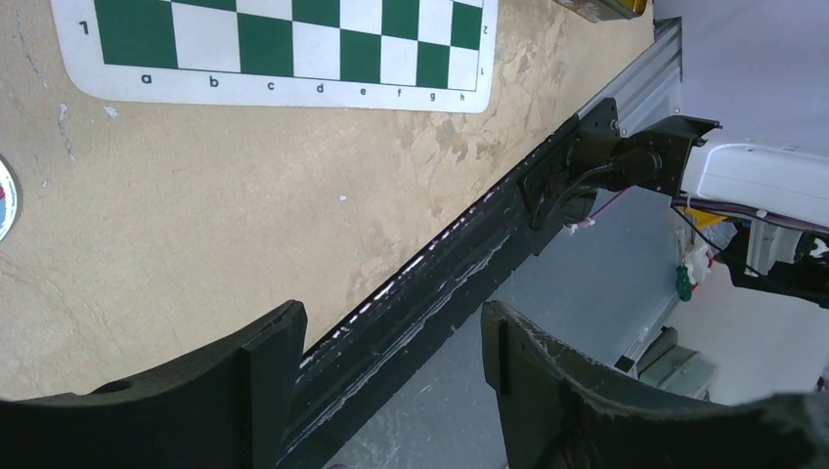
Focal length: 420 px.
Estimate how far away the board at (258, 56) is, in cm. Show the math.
Actual size ≈ 33.3 cm
Edges: (63, 56), (493, 56)
Apparent size = 493 - 63 = 430 px
Distance from the camera = focal length * actual size / apparent size = 420 * 33.3 / 430 = 32.5 cm
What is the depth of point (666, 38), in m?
0.611
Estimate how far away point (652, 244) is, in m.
0.760
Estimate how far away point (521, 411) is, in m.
0.102
